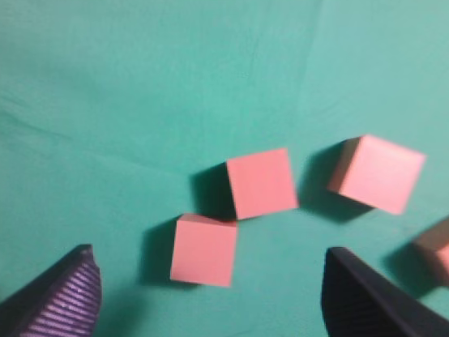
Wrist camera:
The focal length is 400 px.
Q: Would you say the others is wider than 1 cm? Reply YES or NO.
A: YES
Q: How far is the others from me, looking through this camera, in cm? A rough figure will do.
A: 20 cm
